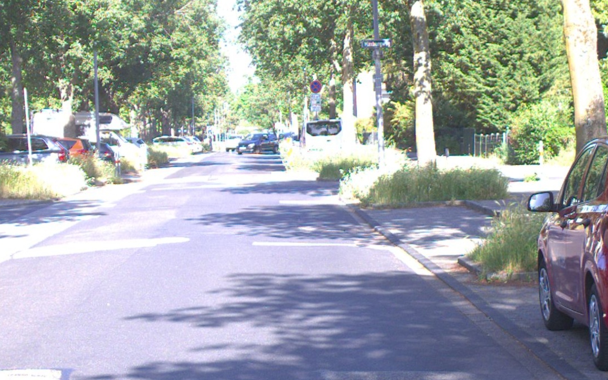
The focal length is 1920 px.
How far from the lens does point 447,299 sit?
17556mm

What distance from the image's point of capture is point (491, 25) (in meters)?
76.1

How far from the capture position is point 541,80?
7512cm

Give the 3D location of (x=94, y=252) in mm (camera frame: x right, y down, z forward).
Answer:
(-2715, 804, 24855)

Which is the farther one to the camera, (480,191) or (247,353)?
(480,191)

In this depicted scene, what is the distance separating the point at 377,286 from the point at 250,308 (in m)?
2.53

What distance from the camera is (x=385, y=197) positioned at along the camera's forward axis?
38.0 m

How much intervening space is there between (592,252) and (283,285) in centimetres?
679

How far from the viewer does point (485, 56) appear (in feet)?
248

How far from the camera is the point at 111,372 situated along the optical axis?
1213 cm

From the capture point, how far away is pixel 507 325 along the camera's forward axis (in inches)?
605

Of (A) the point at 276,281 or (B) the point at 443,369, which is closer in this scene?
(B) the point at 443,369

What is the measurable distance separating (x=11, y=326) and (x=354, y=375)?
408 cm

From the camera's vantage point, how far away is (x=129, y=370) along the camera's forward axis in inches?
485

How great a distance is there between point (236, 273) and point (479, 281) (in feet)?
8.73

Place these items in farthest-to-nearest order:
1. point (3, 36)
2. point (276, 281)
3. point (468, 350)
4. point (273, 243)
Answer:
1. point (3, 36)
2. point (273, 243)
3. point (276, 281)
4. point (468, 350)

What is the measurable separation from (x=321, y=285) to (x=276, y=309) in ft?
8.05

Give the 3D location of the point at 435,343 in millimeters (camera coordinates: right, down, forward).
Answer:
(953, 1105, 13925)

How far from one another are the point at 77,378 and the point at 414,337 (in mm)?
3245

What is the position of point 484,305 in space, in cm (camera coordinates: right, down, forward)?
(159, 101, 1691)

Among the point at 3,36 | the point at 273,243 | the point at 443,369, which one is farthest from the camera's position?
the point at 3,36

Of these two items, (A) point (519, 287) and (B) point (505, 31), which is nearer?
(A) point (519, 287)

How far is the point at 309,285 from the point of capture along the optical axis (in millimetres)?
19184
